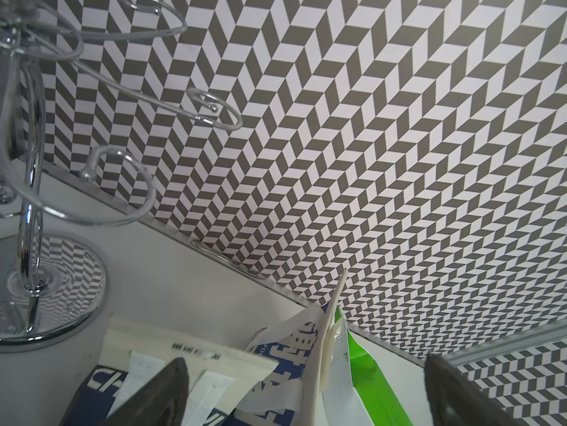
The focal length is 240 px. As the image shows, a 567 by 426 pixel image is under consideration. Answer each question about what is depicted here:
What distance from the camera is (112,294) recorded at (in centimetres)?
37.9

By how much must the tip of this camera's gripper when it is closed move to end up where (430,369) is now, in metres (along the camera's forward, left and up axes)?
(-0.007, -0.051, 0.001)

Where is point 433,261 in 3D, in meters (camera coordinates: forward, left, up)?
(0.479, -0.314, -0.095)

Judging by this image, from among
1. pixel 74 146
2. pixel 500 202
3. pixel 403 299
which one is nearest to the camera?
pixel 500 202

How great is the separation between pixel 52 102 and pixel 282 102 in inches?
14.07

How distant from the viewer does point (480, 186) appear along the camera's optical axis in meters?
0.376

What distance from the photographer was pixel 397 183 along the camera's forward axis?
393 mm

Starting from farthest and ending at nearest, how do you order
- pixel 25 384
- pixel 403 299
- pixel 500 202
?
1. pixel 403 299
2. pixel 500 202
3. pixel 25 384

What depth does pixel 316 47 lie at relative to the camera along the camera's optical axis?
12.04 inches

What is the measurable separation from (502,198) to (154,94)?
1.862 feet

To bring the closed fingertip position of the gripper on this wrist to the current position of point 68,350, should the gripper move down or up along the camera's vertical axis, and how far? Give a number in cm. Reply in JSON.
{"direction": "down", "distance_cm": 11.2}

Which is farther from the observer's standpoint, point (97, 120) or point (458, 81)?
point (97, 120)

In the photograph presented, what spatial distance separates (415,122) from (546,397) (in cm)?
75.4

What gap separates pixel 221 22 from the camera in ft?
1.011

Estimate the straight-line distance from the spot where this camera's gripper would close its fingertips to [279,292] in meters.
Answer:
0.507

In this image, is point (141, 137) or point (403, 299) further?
point (403, 299)

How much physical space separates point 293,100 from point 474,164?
0.290 m

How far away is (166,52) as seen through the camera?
13.18 inches

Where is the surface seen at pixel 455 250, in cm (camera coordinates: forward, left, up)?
(45.7, -34.5, -7.0)

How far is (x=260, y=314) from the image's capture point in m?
0.520

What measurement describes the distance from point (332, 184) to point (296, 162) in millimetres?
72

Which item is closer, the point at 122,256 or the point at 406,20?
the point at 406,20

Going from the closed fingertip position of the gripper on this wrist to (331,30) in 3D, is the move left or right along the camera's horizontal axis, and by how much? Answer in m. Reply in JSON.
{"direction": "right", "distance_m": 0.054}

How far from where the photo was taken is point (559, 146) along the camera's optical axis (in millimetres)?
328

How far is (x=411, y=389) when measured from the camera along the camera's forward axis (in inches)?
26.72

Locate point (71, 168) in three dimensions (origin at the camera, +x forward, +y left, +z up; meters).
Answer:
(0.462, 0.387, 0.073)

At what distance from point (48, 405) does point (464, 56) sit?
24.51 inches
